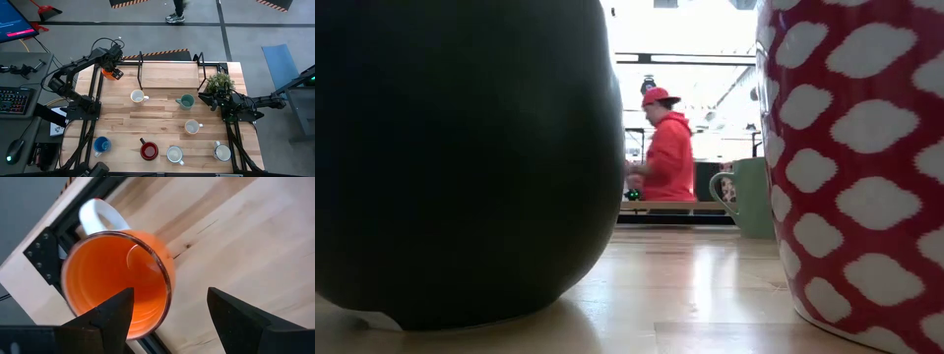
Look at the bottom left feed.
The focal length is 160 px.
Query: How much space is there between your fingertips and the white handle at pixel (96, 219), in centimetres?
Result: 8.3 centimetres
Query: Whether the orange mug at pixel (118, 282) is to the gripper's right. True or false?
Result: False
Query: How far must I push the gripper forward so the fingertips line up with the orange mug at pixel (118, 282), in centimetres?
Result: 7.9 centimetres
